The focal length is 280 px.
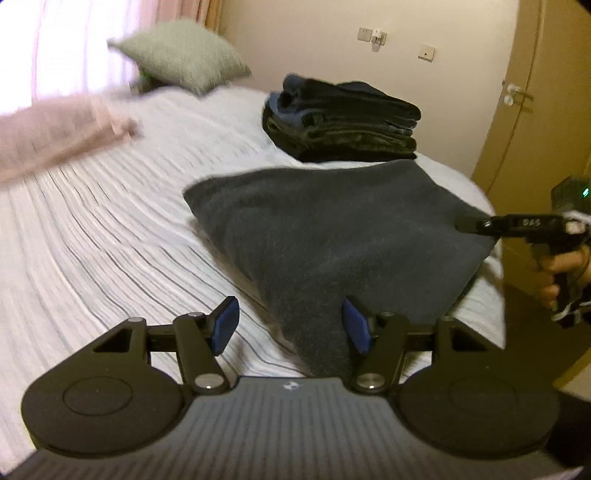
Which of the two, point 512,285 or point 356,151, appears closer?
point 356,151

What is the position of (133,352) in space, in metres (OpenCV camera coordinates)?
(-0.049, 0.034, 0.071)

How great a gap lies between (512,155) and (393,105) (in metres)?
0.924

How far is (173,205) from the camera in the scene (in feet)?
1.011

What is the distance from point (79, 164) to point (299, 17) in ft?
6.601

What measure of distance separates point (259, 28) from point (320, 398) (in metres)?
2.446

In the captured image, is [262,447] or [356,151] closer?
[262,447]

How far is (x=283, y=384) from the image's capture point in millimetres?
64

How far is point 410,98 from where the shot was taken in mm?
1493

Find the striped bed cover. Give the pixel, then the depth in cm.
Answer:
(110, 229), 25.0 cm

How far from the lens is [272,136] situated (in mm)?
583

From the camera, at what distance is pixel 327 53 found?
5.314 feet

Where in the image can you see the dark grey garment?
(332,236)

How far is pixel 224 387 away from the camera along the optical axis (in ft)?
0.205

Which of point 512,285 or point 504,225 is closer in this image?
point 504,225

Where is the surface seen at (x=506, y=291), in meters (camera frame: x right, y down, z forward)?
(1.220, 0.280, 1.204)

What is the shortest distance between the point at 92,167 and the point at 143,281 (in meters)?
0.295

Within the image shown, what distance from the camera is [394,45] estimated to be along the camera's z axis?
1380 millimetres

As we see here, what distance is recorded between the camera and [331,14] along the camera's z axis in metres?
1.448
